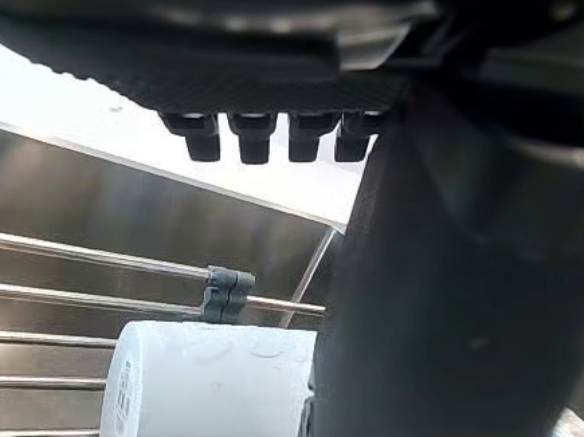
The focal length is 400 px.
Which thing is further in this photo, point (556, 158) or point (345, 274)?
point (345, 274)

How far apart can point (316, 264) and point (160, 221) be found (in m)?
0.20

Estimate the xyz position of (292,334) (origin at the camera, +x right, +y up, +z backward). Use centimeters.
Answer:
(0.0, -5.6, -19.1)

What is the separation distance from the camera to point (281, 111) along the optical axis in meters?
0.07

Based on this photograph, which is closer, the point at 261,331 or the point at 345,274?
the point at 345,274

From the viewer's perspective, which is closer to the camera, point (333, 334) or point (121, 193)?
point (333, 334)

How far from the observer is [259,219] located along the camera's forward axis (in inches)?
18.26

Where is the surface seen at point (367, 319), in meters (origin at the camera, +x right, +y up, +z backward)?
(0.012, -0.016, -0.063)

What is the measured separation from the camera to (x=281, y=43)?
0.169 feet

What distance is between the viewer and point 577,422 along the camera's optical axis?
266mm

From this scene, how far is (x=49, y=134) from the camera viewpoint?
1.112 ft

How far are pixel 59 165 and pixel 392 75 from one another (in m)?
0.36

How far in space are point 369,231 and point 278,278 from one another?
442 mm

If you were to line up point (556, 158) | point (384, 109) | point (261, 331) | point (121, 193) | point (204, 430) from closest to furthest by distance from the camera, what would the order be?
1. point (556, 158)
2. point (384, 109)
3. point (204, 430)
4. point (261, 331)
5. point (121, 193)

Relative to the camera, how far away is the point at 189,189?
0.41 metres

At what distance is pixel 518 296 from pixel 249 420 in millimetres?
133

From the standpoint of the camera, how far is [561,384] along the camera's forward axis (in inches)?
2.25

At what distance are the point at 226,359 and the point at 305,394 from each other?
38 mm

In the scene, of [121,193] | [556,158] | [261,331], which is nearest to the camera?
[556,158]

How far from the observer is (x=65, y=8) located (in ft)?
0.15

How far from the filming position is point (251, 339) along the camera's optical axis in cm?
17.8

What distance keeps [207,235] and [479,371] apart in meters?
0.40

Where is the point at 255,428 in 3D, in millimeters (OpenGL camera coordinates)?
(-14, -84, -156)
